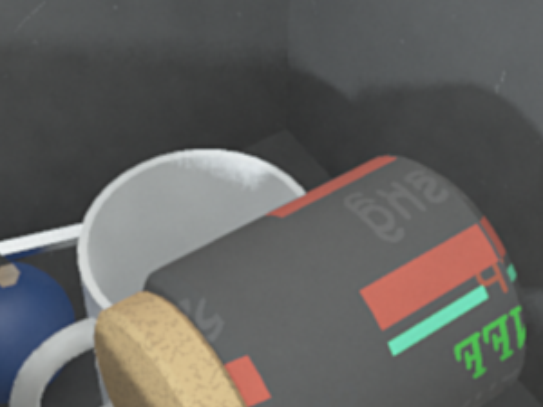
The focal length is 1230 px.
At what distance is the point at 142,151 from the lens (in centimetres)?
57.2

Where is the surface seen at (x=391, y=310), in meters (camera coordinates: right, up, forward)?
(0.034, -0.030, 0.350)

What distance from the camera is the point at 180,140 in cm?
58.3

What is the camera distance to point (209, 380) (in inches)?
13.12

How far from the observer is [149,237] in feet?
1.648

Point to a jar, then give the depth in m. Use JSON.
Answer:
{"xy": [312, 350], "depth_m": 0.339}

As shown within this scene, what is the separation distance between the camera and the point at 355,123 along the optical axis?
1.831 ft

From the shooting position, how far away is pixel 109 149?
0.558 m

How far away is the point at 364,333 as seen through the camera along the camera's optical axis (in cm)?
34.5

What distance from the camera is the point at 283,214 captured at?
1.230ft
